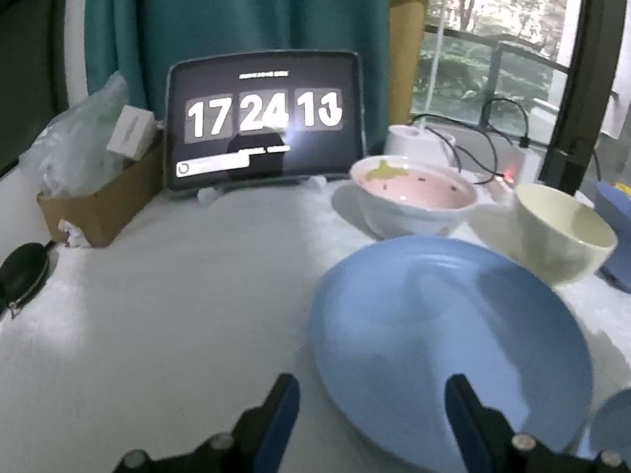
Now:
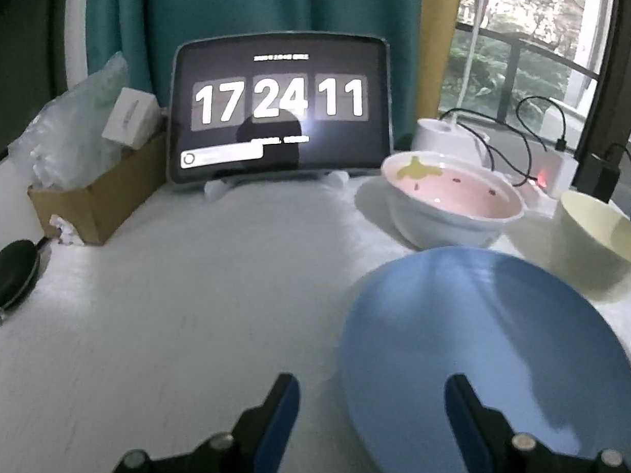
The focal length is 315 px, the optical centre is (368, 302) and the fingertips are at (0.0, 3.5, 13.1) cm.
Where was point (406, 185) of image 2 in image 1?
[374, 185]
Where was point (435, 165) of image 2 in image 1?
[400, 166]
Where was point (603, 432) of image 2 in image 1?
[557, 396]
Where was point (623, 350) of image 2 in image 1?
[577, 325]
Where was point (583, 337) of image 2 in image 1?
[537, 312]
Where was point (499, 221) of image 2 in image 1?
[452, 212]
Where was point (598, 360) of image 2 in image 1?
[551, 333]
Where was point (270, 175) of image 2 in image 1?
[256, 182]
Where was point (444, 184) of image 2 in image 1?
[410, 183]
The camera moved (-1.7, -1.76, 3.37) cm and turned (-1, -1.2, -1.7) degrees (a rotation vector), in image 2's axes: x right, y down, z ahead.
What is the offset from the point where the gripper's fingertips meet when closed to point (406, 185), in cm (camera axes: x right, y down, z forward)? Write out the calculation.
Same point in image 1: (374, 185)
Lens distortion: small
Corrected for the turn = (374, 185) rotated by (1, 1.2, 1.7) degrees = (384, 179)
Parallax in x = 384 - 406 = -22 px
Pixels from centre = 384 - 368 = 16 px
Depth = (focal length · move right - pixels from centre · move ahead) / parallax = (315 · (-1.7) - 16 · 3.37) / (-22) = (-535.5 - 53.92) / (-22) = -589.42 / (-22) = 26.8 cm
Right of the camera ≈ 3.4 cm
Down from the camera ≈ -10.6 cm
From the fingertips = (right, down, depth) - fingertips = (3.4, -10.6, 26.8) - (0.0, 3.5, 13.1) = (3.4, -14.1, 13.7) cm
Is that point where the fingertips would close? no
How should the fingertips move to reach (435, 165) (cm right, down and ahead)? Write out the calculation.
Same point in image 1: (400, 166)
Lens distortion: too large to triangulate
Depth ≈ 27.8 cm
Right of the camera ≈ 6.5 cm
Down from the camera ≈ -13.2 cm
From the fingertips = (right, down, depth) - fingertips = (6.5, -13.2, 27.8) - (0.0, 3.5, 13.1) = (6.5, -16.7, 14.7) cm
Is that point where the fingertips would close? no
